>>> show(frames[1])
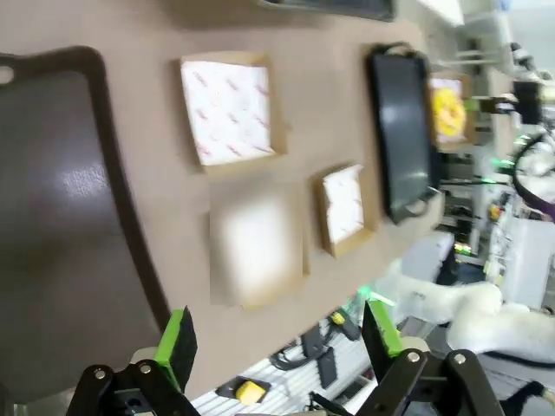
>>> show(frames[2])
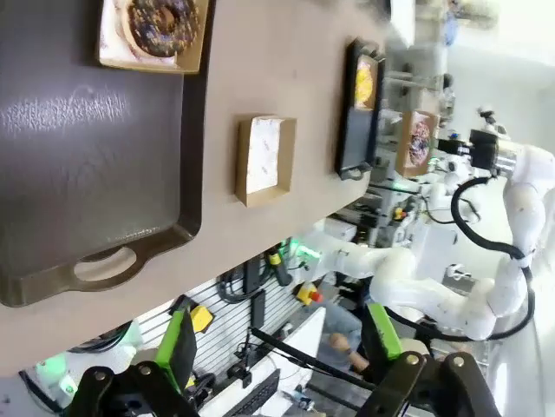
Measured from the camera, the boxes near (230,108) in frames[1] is 0.39 metres away.
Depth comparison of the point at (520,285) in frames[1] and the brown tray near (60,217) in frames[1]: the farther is the point at (520,285) in frames[1].
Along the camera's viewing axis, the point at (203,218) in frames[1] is 0.39 metres out.
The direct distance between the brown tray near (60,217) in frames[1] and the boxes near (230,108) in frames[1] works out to 0.25 metres.
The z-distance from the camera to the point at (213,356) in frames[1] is 0.42 metres.
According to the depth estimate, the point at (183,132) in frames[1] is 0.36 metres from the camera.
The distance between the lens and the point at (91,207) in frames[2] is 0.30 metres.
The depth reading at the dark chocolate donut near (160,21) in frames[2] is 0.27 metres.
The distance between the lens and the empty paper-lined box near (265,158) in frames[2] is 0.56 metres.
